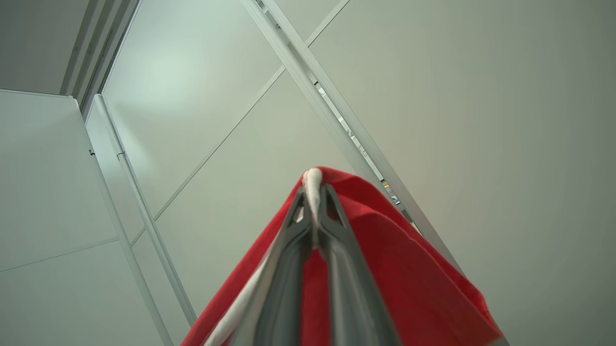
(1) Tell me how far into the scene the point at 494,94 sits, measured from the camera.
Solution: 16.3 in
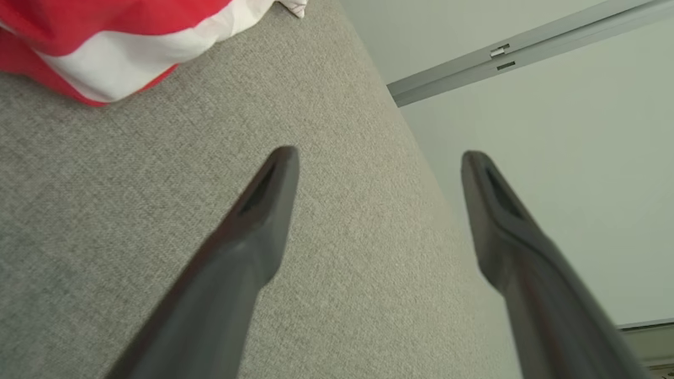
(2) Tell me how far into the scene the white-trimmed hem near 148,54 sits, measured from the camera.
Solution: 5.6 in
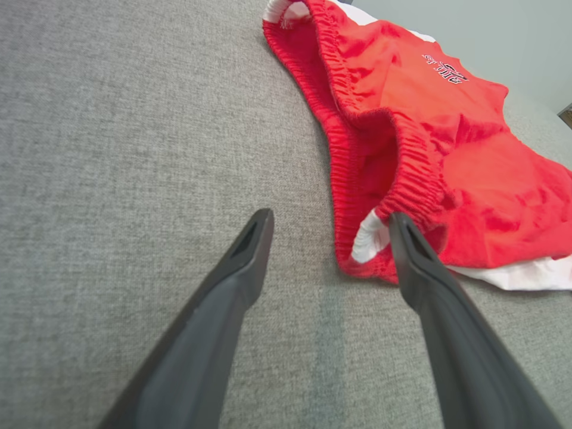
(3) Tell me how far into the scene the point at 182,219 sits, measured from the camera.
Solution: 4.5 in
